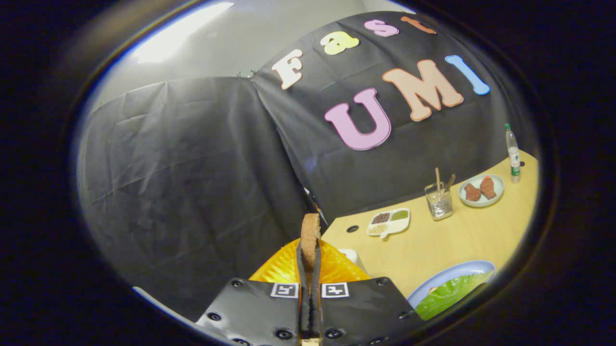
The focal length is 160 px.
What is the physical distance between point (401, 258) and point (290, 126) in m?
0.976

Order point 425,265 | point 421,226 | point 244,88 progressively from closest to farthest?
point 425,265, point 421,226, point 244,88

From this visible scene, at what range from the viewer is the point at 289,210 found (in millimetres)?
859

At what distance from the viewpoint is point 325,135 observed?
0.873m

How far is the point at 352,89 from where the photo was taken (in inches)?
27.72

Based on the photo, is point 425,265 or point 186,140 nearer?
point 425,265

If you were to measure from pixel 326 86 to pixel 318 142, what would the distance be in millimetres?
399

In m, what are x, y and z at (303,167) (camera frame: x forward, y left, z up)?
(0.976, 0.050, 0.081)

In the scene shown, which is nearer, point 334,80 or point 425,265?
point 425,265

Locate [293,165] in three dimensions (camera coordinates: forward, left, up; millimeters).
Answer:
(1002, 117, 101)

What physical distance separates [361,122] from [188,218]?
0.956m

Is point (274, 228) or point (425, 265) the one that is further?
point (274, 228)

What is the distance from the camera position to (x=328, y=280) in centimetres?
7.8

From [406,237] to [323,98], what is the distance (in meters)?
0.888

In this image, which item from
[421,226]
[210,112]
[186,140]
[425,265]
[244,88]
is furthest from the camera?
[244,88]

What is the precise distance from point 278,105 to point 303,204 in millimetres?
785

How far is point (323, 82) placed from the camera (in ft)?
2.522

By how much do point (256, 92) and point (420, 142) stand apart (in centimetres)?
118.6

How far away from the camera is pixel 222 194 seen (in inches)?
24.72

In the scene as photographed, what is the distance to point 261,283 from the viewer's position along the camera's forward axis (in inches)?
2.59

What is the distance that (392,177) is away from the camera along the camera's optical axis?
751 millimetres

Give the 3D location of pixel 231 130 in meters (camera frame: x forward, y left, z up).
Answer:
(0.767, 0.451, 0.315)

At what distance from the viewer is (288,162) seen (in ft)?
3.205
